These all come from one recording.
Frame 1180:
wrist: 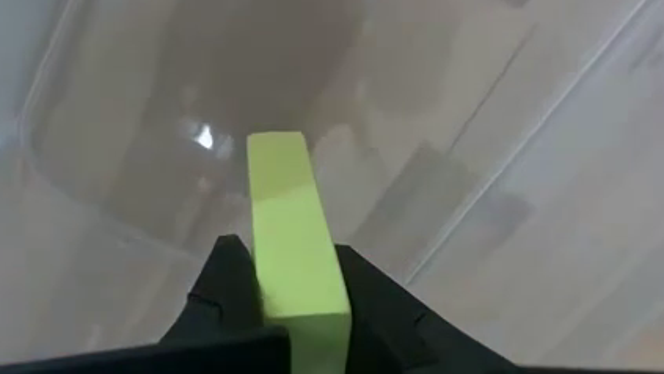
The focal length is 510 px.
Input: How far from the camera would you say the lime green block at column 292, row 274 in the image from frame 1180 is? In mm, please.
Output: 83 millimeters.
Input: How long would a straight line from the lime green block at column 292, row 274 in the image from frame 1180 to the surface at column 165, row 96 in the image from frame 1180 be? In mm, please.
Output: 64 millimeters.
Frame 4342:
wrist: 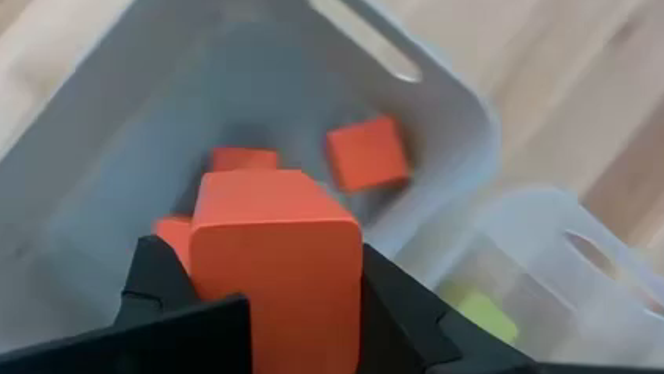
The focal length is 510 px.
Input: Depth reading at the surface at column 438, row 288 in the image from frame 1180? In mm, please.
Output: 157 millimeters.
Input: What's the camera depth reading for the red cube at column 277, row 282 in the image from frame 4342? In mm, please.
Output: 86 millimeters.
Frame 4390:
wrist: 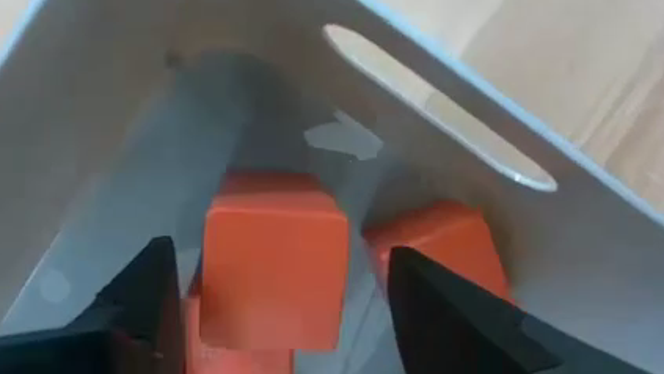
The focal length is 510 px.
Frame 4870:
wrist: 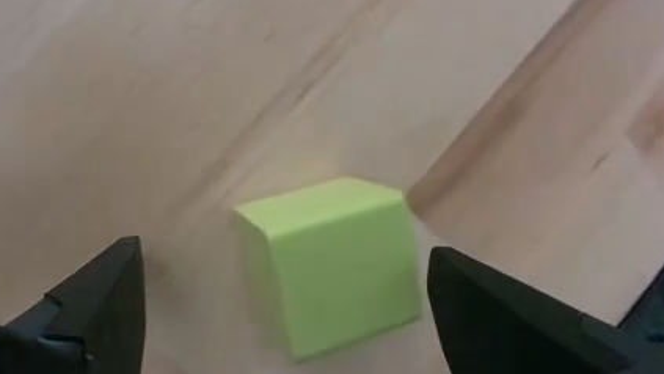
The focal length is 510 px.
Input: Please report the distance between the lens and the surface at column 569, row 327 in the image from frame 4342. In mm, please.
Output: 287 millimeters.
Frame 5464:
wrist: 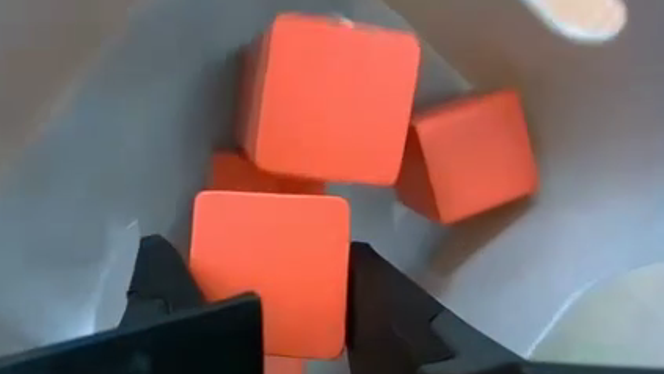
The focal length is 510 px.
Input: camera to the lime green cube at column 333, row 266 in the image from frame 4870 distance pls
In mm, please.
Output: 104 millimeters.
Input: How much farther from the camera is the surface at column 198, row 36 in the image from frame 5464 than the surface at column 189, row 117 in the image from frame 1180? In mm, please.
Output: 22 millimeters.
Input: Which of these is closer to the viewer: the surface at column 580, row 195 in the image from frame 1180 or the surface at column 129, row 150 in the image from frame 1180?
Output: The surface at column 129, row 150 in the image from frame 1180.
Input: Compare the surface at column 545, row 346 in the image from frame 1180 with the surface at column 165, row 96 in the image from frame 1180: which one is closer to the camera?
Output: The surface at column 165, row 96 in the image from frame 1180.
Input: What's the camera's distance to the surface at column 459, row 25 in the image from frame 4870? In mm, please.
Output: 140 millimeters.
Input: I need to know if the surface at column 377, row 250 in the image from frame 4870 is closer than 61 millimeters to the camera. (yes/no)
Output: No.
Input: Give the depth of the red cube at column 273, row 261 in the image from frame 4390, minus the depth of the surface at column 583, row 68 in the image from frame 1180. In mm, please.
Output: -33 millimeters.
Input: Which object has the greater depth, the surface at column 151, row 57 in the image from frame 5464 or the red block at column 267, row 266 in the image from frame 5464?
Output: The surface at column 151, row 57 in the image from frame 5464.
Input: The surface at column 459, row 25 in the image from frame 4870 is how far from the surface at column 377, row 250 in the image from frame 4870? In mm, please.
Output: 70 millimeters.
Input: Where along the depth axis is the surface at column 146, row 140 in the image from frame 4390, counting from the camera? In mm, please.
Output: 156 millimeters.
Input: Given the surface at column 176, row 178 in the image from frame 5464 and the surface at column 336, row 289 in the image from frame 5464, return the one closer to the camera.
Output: The surface at column 336, row 289 in the image from frame 5464.
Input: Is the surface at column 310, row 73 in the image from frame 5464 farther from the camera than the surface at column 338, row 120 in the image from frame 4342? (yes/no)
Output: No.
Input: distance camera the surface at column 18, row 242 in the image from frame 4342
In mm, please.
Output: 227 millimeters.
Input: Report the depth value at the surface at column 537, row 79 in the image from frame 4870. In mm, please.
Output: 154 millimeters.
